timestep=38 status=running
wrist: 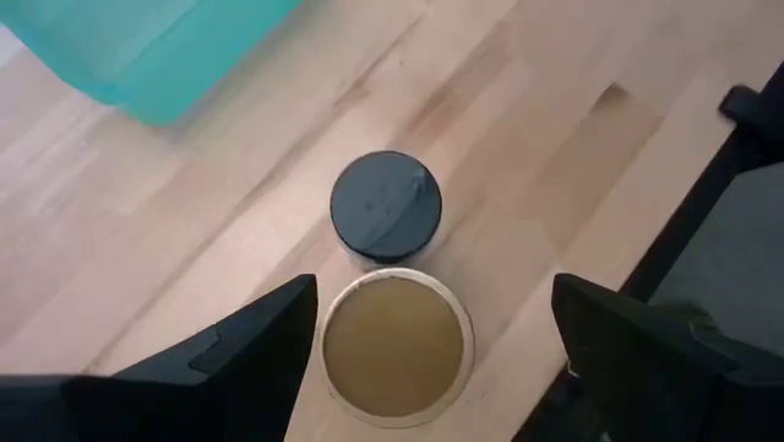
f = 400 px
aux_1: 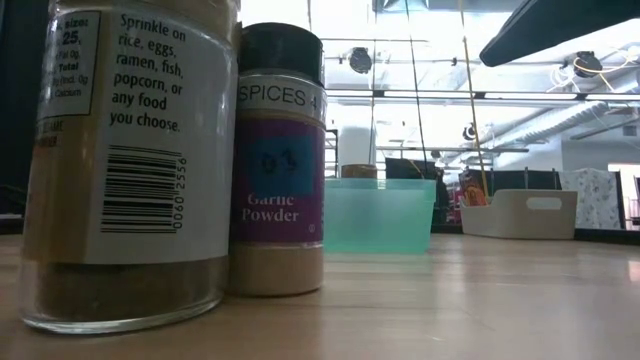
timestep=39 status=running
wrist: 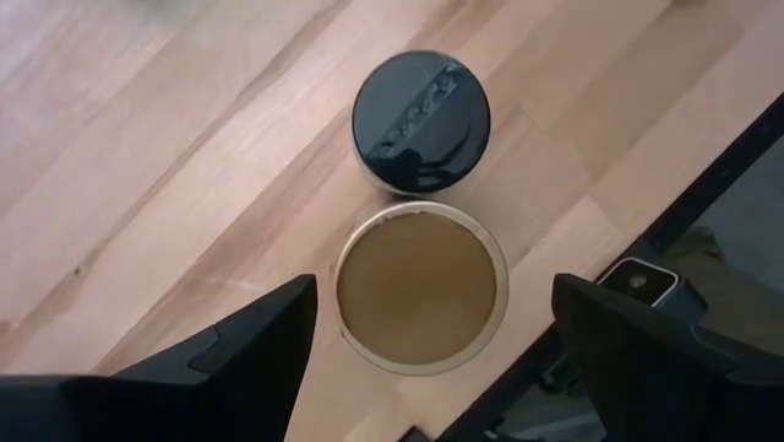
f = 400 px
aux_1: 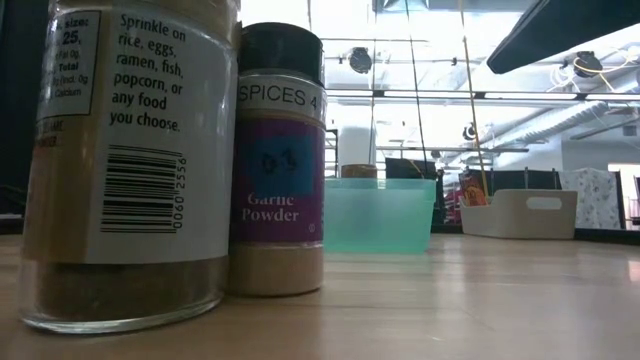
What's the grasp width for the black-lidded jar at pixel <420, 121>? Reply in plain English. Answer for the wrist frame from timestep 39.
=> About 4.4 cm.
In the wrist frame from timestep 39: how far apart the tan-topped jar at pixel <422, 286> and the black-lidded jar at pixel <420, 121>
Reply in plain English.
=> I'd say 5.4 cm.
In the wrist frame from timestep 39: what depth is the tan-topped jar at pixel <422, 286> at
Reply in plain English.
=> About 13.4 cm from the camera.
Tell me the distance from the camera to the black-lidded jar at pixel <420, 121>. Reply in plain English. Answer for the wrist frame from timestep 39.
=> Its depth is about 12.5 cm.
